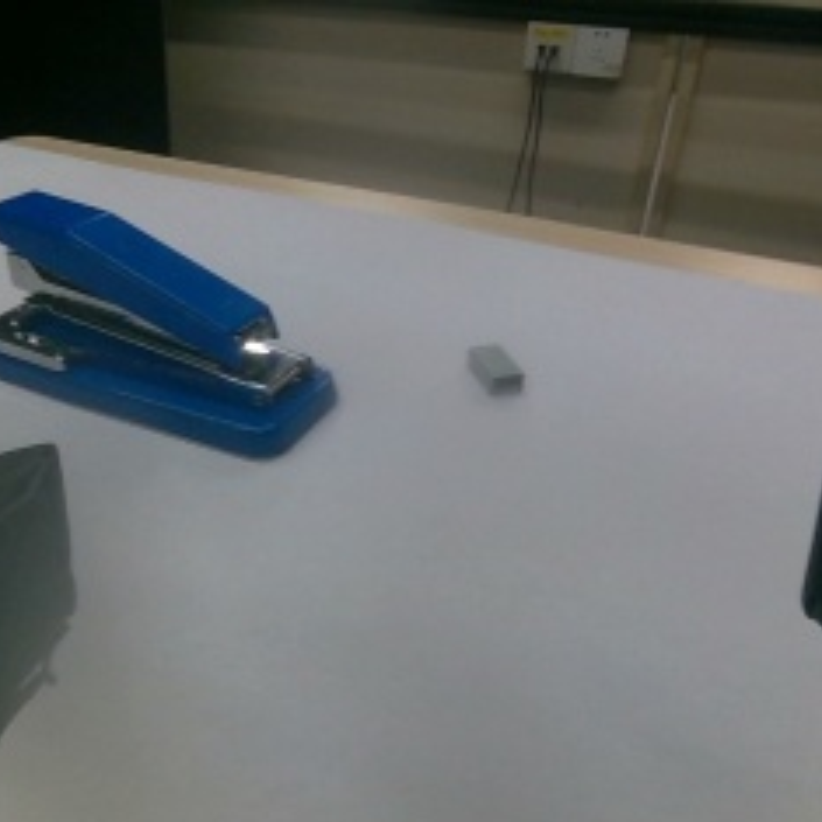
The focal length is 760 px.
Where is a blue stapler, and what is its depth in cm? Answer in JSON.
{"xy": [138, 337], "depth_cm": 26.3}
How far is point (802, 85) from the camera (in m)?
1.24
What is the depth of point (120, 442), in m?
0.25
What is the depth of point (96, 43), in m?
1.13
